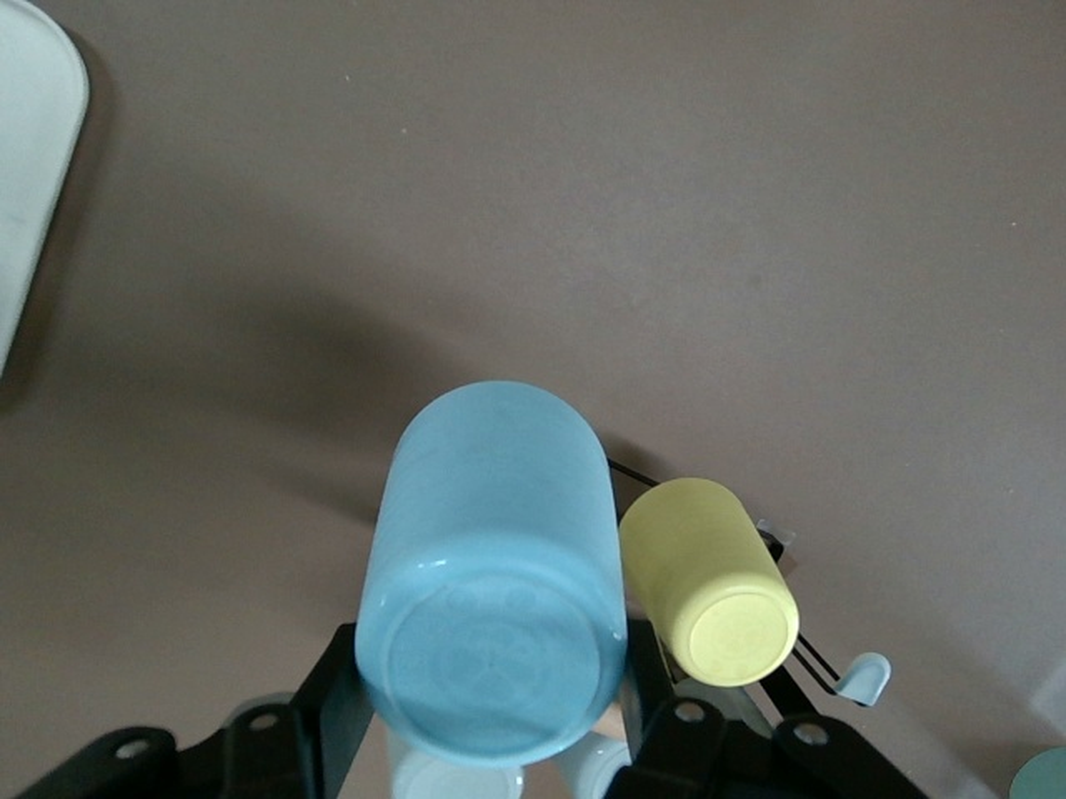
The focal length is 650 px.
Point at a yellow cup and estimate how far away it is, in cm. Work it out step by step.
Position in the image: (707, 580)
Endpoints: (649, 489), (765, 676)
Apparent size = sqrt((765 - 649)^2 + (676 - 489)^2) = 220 px
Physical size: about 10.3 cm
Depth = focal length * physical size / apparent size = 650 * 10.3 / 220 = 30.4 cm
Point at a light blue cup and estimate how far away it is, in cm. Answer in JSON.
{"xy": [492, 558], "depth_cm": 13.7}
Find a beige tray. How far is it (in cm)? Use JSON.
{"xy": [34, 165], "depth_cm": 33.3}
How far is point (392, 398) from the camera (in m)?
0.39
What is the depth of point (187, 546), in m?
0.40
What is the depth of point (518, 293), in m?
0.39
